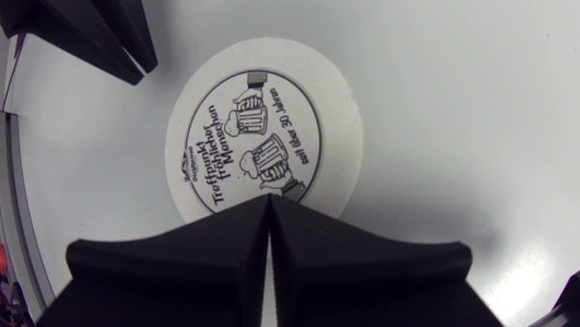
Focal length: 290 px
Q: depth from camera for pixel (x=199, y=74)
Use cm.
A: Somewhere near 13.7 centimetres.
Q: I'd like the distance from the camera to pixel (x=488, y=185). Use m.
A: Somewhere near 0.086 metres.
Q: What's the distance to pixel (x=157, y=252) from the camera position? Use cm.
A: Approximately 5.4 centimetres.
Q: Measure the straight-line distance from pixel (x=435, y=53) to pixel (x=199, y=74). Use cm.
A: It's about 11.1 centimetres.
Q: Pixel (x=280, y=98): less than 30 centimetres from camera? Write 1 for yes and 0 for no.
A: 1
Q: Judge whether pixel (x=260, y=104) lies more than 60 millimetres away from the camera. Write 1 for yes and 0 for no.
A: 1
